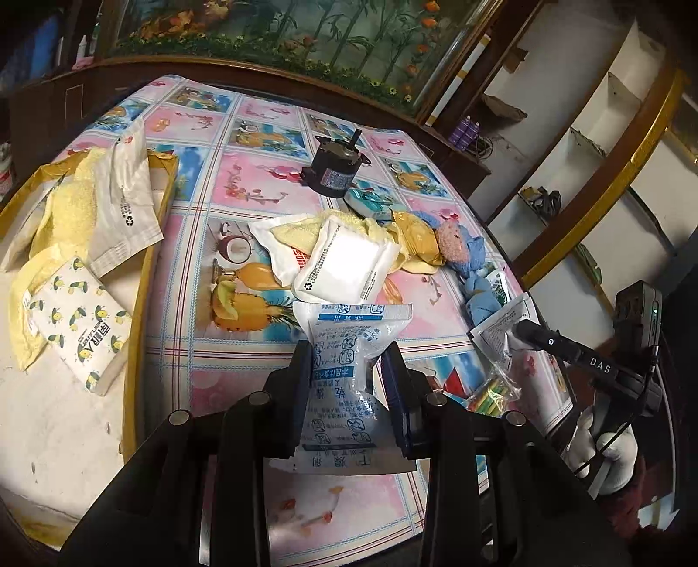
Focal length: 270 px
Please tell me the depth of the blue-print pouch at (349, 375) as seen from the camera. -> 100mm
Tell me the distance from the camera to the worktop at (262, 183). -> 283mm
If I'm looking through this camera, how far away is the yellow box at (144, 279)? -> 112mm
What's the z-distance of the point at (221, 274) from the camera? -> 191mm
